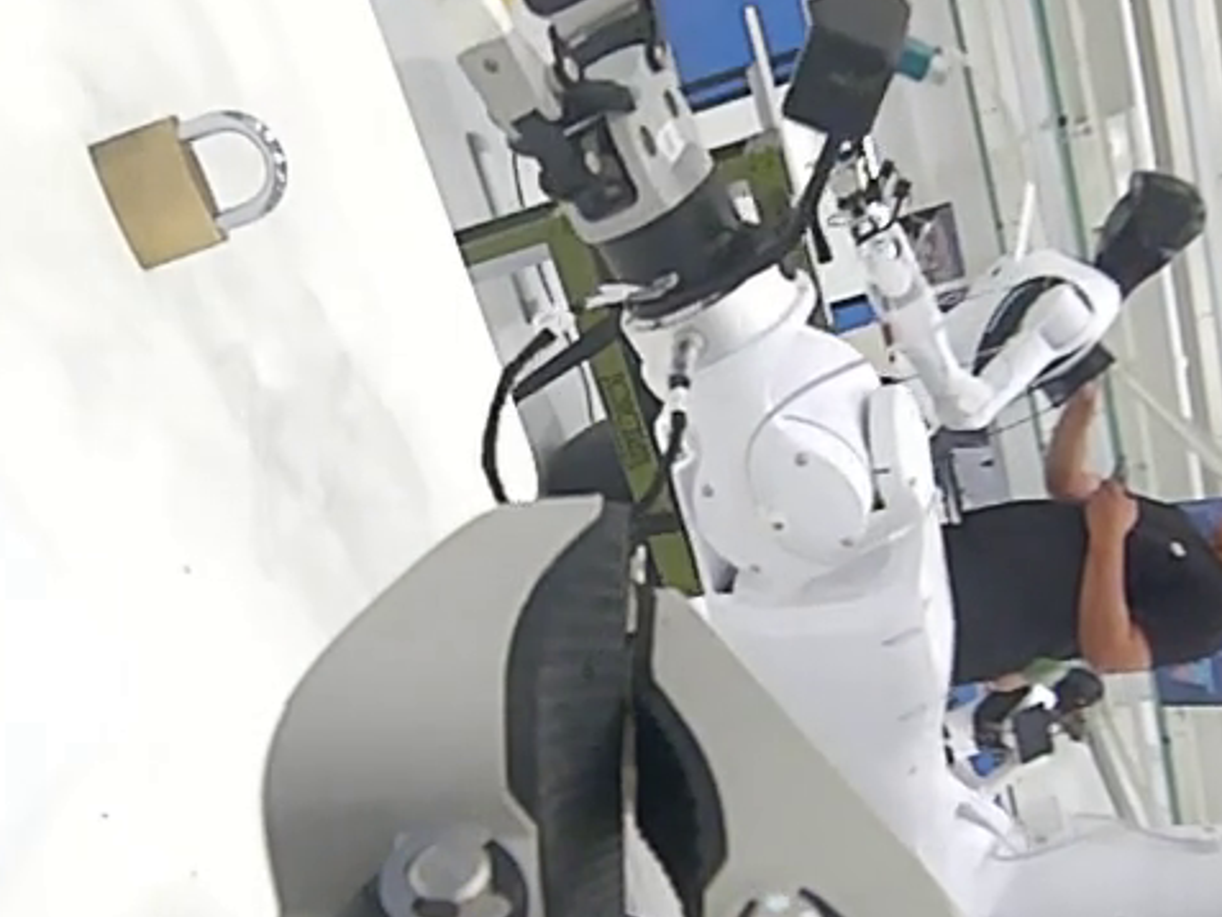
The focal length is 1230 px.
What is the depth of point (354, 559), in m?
0.54
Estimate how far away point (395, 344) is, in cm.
64.5
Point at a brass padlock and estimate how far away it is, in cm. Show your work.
Position in the image: (167, 208)
Endpoints: (175, 122), (217, 243)
Apparent size = sqrt((217 - 175)**2 + (243 - 122)**2) = 128 px
True size ~ 4.1 cm
Depth = focal length * true size / apparent size = 1230 * 4.1 / 128 = 39.4 cm
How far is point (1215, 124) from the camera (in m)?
5.09
